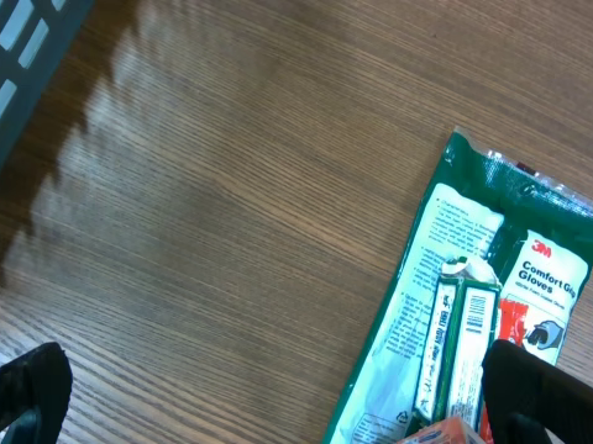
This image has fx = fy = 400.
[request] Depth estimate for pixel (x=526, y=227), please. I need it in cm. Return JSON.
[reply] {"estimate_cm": 28.2}
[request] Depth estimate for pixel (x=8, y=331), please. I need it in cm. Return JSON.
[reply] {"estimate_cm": 24.1}
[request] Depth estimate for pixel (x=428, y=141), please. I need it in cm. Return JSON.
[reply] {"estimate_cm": 29.0}
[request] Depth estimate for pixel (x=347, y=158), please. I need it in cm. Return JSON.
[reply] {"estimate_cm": 28.1}
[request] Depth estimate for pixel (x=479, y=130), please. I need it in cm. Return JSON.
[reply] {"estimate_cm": 29.7}
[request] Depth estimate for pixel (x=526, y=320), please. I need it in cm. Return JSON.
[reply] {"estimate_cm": 27.0}
